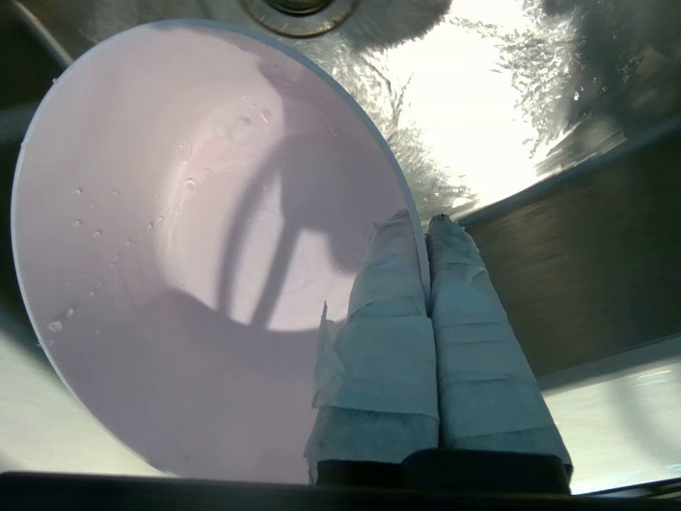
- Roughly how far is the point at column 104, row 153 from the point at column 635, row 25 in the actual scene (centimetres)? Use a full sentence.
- The real-world distance between the point at column 104, row 153 and the point at column 635, row 25 is approximately 39.9 cm.
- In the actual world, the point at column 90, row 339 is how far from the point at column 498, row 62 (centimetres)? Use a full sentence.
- The distance from the point at column 90, row 339 to the point at column 498, row 62 is 36.9 cm.
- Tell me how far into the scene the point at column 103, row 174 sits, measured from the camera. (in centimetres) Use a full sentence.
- The distance from the camera to the point at column 103, row 174 is 14.3 cm.
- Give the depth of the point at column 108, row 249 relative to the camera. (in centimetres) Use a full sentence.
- From the viewpoint of this photo, the point at column 108, row 249 is 15.3 cm away.
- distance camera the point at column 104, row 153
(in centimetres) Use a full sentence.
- The distance between the lens and the point at column 104, row 153 is 13.9 cm.
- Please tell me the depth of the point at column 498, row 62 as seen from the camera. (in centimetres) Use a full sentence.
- In this image, the depth of the point at column 498, row 62 is roughly 38.0 cm.
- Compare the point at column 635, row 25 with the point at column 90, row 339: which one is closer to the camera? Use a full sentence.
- Weighing the point at column 635, row 25 against the point at column 90, row 339 for camera distance, the nearer is the point at column 90, row 339.
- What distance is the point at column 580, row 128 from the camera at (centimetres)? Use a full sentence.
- The distance between the lens and the point at column 580, row 128 is 38.3 cm.
